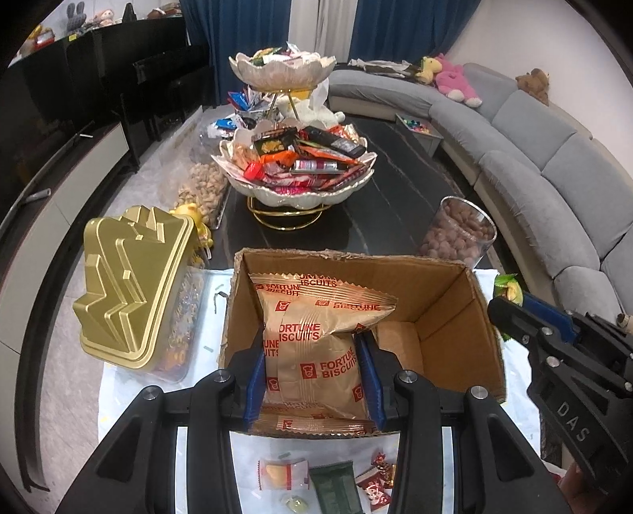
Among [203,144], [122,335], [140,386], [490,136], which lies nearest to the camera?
[122,335]

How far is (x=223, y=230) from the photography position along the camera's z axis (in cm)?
42.2

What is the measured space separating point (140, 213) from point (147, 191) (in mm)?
1187

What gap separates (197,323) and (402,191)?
1.653ft

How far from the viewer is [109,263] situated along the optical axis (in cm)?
17.2

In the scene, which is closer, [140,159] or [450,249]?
[450,249]

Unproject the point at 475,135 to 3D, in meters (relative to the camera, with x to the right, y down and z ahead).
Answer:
(0.861, -0.671, 1.004)

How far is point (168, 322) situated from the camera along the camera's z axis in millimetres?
224

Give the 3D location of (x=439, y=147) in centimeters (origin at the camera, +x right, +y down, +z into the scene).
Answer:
(88.4, -80.4, 149.0)

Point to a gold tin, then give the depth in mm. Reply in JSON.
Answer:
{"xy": [129, 292], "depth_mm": 192}

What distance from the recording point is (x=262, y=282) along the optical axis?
0.115m

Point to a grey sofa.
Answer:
(556, 180)

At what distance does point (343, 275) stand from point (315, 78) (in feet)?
1.119

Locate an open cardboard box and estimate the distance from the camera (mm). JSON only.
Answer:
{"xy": [447, 300], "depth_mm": 254}

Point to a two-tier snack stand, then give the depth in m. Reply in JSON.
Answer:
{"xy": [292, 172], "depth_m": 0.359}

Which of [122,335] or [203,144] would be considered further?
[203,144]

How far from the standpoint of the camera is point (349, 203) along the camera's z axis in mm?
494

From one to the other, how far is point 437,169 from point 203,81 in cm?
204.7

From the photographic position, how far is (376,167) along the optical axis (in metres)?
0.596

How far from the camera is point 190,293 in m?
0.294

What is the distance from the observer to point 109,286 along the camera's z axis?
0.567 feet
